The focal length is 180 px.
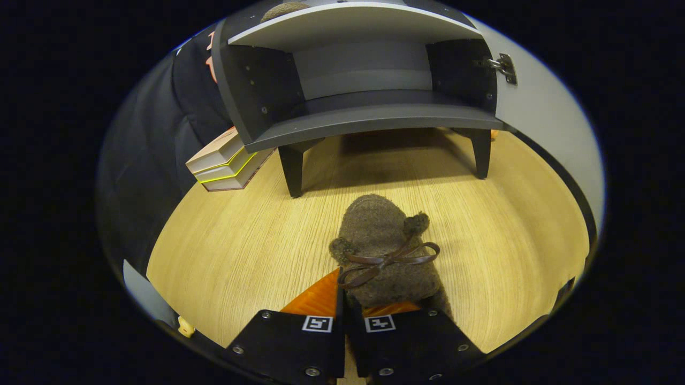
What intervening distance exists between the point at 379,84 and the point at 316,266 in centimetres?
46.6

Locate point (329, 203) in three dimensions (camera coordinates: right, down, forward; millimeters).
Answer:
(-26, 8, 260)

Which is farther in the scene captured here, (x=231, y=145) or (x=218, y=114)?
(x=218, y=114)

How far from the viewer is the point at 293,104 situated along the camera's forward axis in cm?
30.3

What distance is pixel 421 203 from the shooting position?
0.229m

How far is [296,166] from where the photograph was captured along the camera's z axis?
256mm

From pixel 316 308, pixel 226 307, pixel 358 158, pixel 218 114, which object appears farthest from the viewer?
pixel 218 114

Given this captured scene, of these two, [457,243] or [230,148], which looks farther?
[230,148]

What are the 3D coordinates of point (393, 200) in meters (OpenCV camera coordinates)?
(0.065, 0.001, 0.245)

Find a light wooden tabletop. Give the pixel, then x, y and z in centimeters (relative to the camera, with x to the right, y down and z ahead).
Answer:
(225, 251), at (-19.4, 9.5, 21.7)

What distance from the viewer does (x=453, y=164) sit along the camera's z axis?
0.280 metres

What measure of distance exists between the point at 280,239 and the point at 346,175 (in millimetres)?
165

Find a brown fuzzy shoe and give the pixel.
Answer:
(382, 251)

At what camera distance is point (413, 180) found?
10.56 inches

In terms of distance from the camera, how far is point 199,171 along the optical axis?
29.1 centimetres

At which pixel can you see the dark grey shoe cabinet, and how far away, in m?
(369, 115), 0.177 m

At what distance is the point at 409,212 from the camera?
0.728 feet

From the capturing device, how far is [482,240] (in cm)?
16.0

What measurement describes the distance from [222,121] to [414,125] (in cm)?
81.2

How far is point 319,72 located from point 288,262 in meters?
0.471
